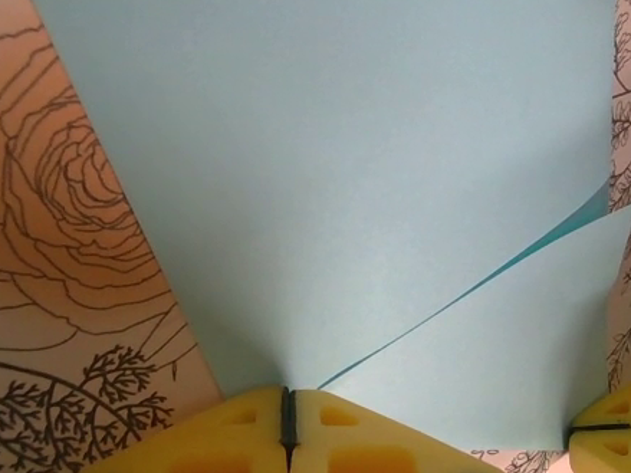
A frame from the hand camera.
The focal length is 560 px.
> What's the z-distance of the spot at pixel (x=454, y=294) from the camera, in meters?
0.115 meters
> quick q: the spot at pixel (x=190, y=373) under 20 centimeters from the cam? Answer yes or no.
Yes
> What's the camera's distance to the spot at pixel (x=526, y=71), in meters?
0.108 meters
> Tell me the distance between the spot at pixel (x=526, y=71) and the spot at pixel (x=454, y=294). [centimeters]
4.5 centimeters
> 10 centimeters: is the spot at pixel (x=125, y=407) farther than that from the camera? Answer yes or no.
No
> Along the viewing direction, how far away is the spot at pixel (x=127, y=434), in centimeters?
8.0 centimeters
